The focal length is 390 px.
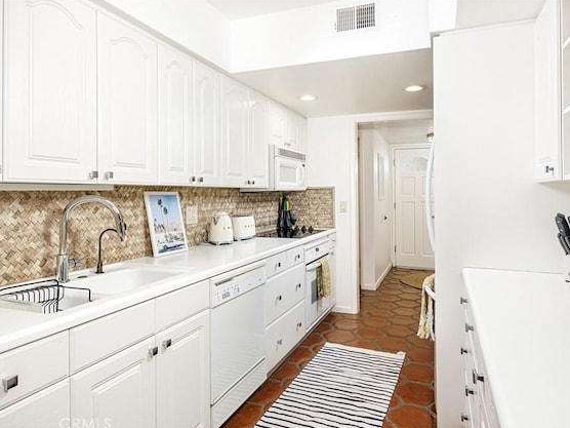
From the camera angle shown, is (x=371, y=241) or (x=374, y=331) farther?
(x=371, y=241)

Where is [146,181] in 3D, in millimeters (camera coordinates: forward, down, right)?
(2084, -174, -736)

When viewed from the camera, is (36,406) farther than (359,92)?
No

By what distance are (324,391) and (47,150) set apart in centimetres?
213

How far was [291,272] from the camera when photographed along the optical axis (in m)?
3.10

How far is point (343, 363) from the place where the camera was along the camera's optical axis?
3.03 metres

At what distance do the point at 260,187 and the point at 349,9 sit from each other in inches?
59.8

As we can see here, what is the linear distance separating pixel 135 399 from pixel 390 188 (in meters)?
5.86

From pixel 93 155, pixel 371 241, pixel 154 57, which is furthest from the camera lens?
pixel 371 241

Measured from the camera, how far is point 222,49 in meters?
2.71

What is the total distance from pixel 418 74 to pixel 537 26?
1019 mm

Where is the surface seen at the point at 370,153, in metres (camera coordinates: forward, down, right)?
(5.30, -0.82, 1.16)

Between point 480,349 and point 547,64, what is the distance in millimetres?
1302

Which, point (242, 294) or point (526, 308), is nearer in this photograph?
point (526, 308)

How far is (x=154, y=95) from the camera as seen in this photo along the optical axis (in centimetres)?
212

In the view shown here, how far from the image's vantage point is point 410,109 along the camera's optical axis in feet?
13.1

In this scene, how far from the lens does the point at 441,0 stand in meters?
2.01

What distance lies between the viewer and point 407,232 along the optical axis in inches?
270

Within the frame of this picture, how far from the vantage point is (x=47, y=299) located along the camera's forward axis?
1707 millimetres

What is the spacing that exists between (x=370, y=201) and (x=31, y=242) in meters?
4.26

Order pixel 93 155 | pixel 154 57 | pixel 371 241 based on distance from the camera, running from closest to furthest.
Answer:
pixel 93 155 → pixel 154 57 → pixel 371 241

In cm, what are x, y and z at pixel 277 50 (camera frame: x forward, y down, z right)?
(270, -112, -5)

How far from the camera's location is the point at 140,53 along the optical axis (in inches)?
80.4
